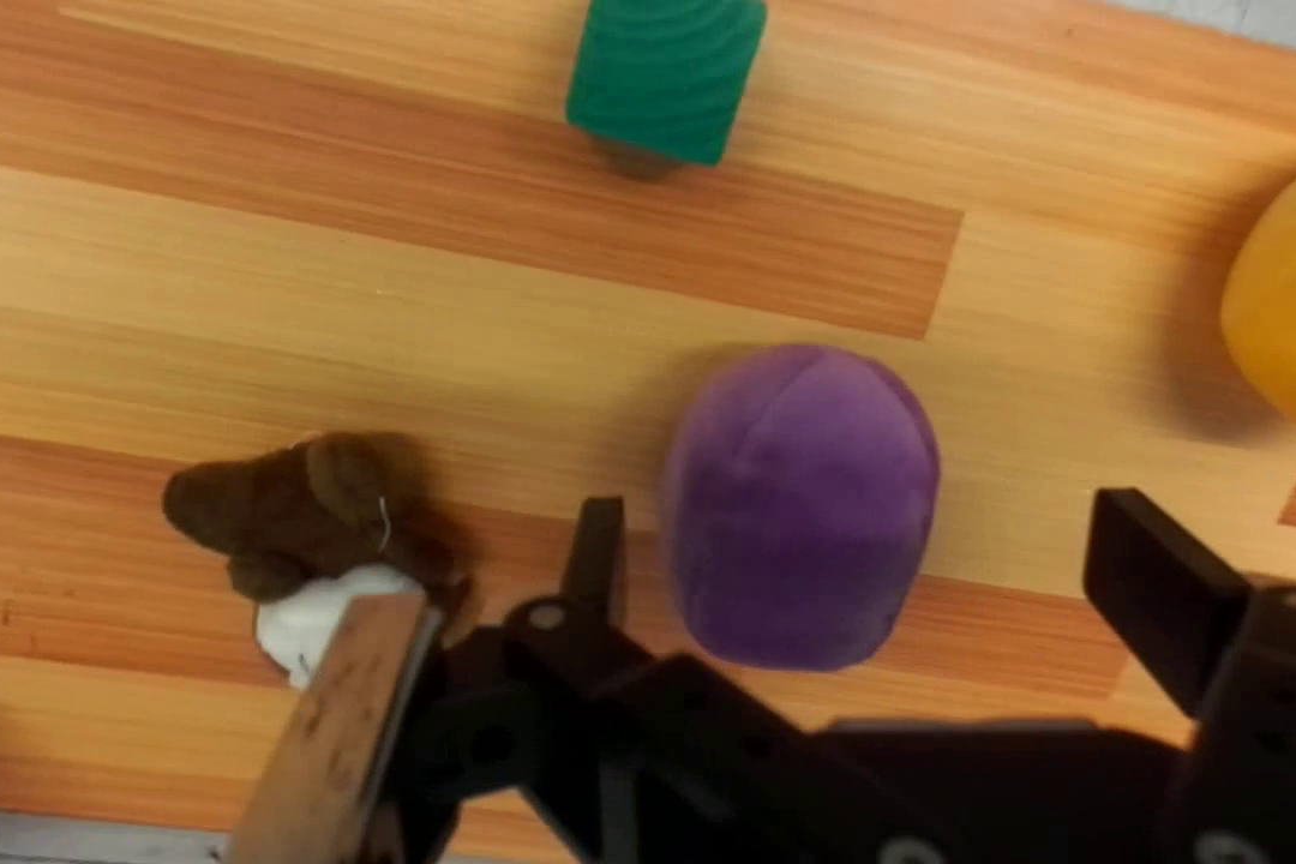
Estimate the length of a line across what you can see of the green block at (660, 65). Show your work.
Actual size ≈ 3.0 cm
Opposite edges: (578, 43), (744, 88)
Size in the image = √((744 - 578)² + (88 - 43)²) = 172 px
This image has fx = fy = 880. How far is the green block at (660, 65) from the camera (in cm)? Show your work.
Depth = focal length · actual size / size in the image = 880 · 3.0 / 172 = 15.3 cm
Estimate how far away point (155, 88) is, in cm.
18.0
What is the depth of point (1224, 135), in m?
0.203
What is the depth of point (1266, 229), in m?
0.191
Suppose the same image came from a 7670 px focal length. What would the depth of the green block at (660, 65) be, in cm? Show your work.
Depth = focal length · actual size / size in the image = 7670 · 3.0 / 172 = 133.8 cm
